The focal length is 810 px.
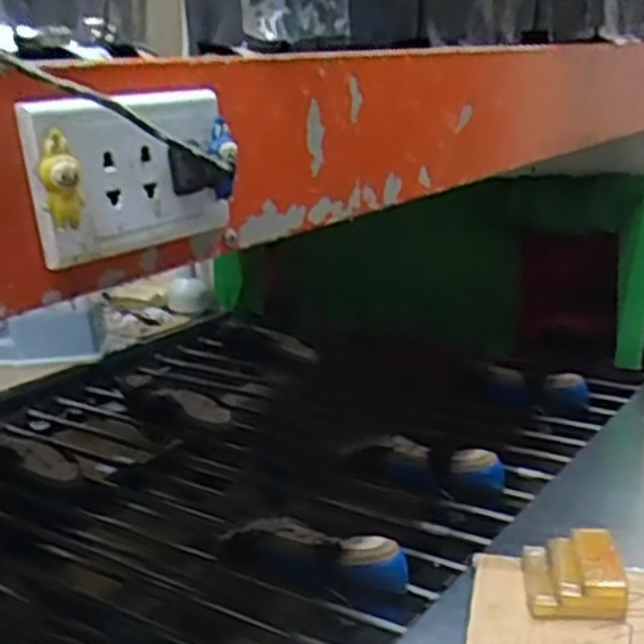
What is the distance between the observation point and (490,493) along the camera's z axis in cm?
101.9

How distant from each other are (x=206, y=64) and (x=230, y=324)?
4.619 feet

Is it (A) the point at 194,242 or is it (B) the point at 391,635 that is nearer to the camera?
(A) the point at 194,242

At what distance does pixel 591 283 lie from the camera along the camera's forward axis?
5.123 feet

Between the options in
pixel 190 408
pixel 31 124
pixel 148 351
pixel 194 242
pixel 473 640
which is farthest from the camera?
pixel 148 351

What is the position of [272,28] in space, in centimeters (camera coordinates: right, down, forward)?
(-2.8, -16.1, 49.9)

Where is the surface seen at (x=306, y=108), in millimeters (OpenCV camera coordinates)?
(-10, -127, 533)

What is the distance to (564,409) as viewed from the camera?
1.292 meters

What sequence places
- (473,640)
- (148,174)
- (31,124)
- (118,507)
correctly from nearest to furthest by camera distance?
1. (31,124)
2. (148,174)
3. (473,640)
4. (118,507)

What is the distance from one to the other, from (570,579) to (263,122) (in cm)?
47.0

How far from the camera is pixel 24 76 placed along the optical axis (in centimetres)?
35.8

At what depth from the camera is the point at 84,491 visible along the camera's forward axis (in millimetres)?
1105

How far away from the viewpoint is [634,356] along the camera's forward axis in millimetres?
1401

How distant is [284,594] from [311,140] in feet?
1.670

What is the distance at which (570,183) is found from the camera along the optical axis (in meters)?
1.298

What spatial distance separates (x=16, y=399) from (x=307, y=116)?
1.117m

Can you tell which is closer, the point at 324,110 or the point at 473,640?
the point at 324,110

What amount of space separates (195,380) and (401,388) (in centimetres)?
43.2

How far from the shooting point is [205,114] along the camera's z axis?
0.442 metres

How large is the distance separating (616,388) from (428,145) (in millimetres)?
898

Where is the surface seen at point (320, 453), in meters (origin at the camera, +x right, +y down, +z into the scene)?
(-0.002, 0.191, 1.146)

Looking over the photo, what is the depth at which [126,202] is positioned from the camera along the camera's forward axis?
412 mm

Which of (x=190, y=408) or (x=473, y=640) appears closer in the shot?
(x=473, y=640)
